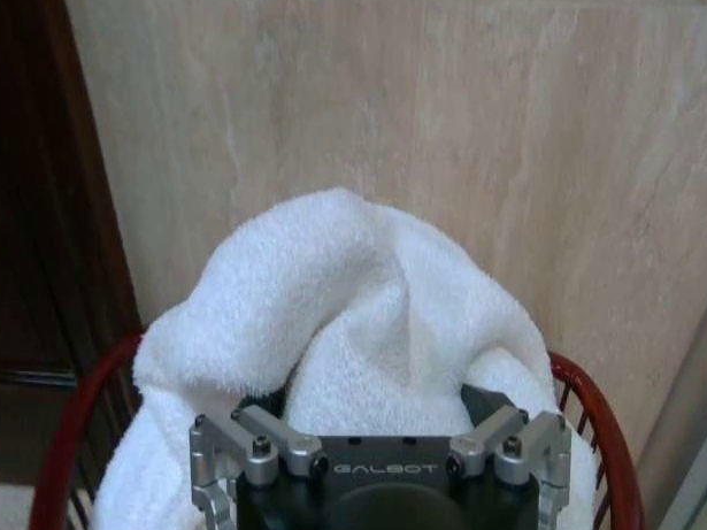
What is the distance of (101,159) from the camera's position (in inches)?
11.89

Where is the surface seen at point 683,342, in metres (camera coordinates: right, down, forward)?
(0.299, 0.052, 0.330)

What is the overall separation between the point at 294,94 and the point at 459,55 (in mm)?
121

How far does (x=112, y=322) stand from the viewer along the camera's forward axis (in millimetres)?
332

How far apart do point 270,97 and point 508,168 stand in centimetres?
18.8

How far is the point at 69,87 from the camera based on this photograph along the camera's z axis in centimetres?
27.1

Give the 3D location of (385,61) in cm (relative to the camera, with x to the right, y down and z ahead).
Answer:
(2.3, -11.0, 26.8)

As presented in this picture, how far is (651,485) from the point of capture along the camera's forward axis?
14.63 inches

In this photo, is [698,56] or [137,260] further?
[137,260]

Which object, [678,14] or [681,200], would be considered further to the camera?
[681,200]

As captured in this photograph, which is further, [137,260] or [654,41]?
[137,260]

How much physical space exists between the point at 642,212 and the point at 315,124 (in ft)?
0.881

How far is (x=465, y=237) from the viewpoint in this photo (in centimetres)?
31.3

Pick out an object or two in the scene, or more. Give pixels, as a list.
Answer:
- towel (363, 299)

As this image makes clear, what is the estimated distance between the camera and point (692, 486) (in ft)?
1.127

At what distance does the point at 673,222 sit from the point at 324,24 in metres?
0.302

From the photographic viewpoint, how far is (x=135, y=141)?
0.297 metres

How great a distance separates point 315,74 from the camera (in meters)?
0.273
